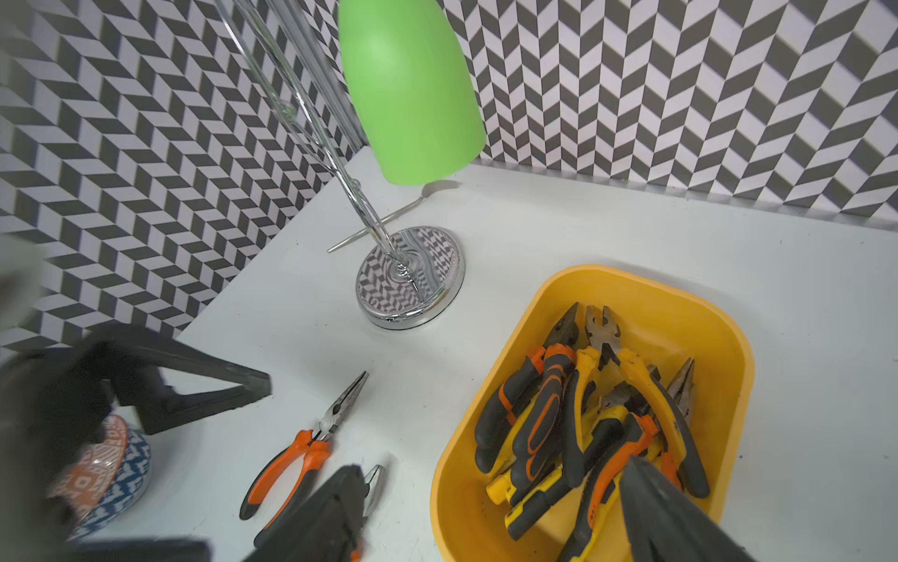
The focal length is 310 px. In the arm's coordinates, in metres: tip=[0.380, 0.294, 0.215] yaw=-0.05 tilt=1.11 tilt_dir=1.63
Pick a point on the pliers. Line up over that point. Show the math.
Pliers: pixel (313, 446)
Where the gripper would land: (520, 511)
Gap right in the picture ≈ -0.204 m
Gap up in the picture ≈ 0.054 m
Picture right, in the arm's axes = (cos(yaw), sin(yaw)) = (cos(-0.05), sin(-0.05)) = (0.999, -0.050)
Picture up, in the arm's axes = (-sin(yaw), cos(yaw)) = (0.050, 0.999)
Move = gap right · picture right + gap up · picture up = -0.204 · (0.999, -0.050) + 0.054 · (0.050, 0.999) = (-0.201, 0.064) m
Goal = tip + move = (0.380, 0.294) + (-0.201, 0.064) = (0.179, 0.358) m
Distance to move = √((-0.201)² + 0.064²) = 0.211 m
Already lined up (within 0.02 m)? 0.211 ≥ 0.02, so no
